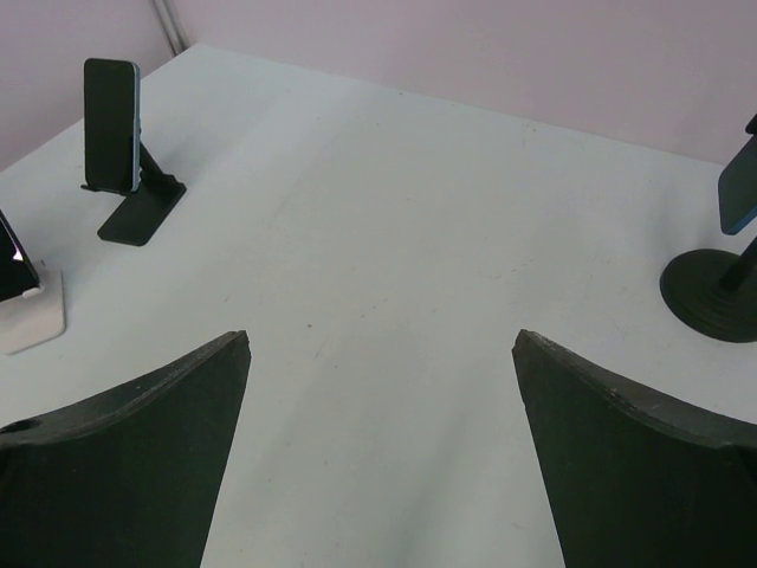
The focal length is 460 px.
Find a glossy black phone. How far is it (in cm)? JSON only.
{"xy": [111, 82], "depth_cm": 51.3}
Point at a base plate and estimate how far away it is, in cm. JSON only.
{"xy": [718, 314], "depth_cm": 44.6}
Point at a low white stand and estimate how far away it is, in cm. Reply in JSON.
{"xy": [32, 318], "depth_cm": 51.3}
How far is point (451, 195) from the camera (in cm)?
58.7
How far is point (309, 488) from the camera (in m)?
0.39
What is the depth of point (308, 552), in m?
0.36
